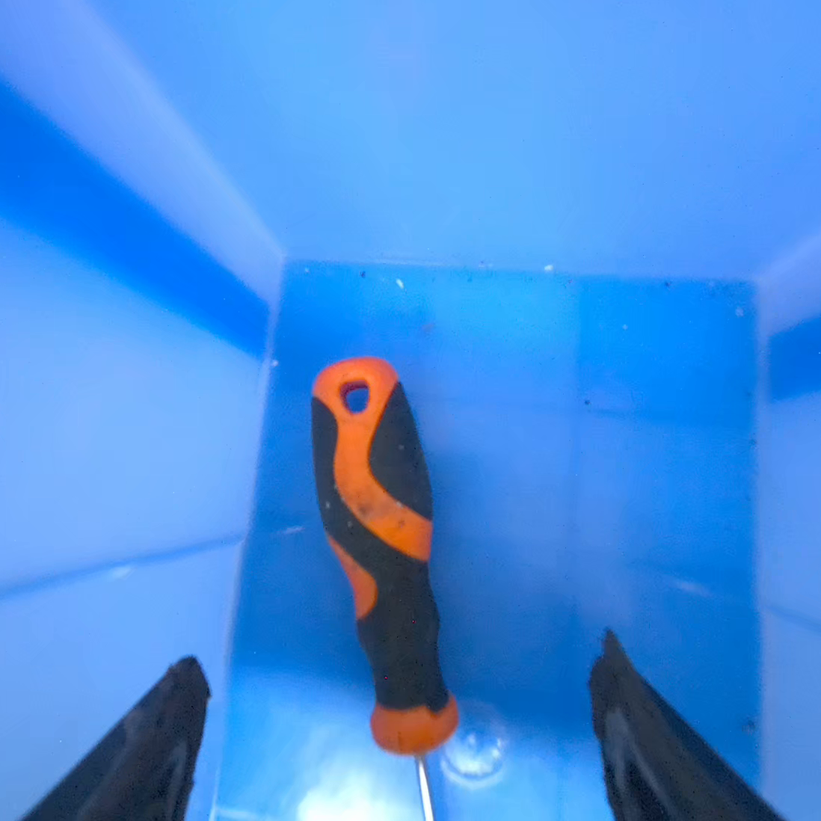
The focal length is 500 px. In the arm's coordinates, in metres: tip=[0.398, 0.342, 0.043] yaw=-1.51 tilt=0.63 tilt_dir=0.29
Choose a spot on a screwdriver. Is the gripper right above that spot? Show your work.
Screwdriver: pixel (377, 546)
Spot straight below the gripper: (406, 651)
Offset right in the image ≈ -0.006 m
Offset up in the image ≈ 0.021 m
Image right, in the arm's axes = (cos(yaw), sin(yaw)) = (cos(-1.51), sin(-1.51)) = (0.061, -0.998)
Image up, in the arm's axes = (-sin(yaw), cos(yaw)) = (0.998, 0.061)
Move = offset right · image right + offset up · image up = -0.006 · (0.061, -0.998) + 0.021 · (0.998, 0.061) = (0.021, 0.007) m
Goal = tip + move = (0.398, 0.342) + (0.021, 0.007) = (0.419, 0.349) m
Distance to move = √(0.021² + 0.007²) = 0.022 m
Lined up (within 0.02 m)? 0.022 ≥ 0.02, so no
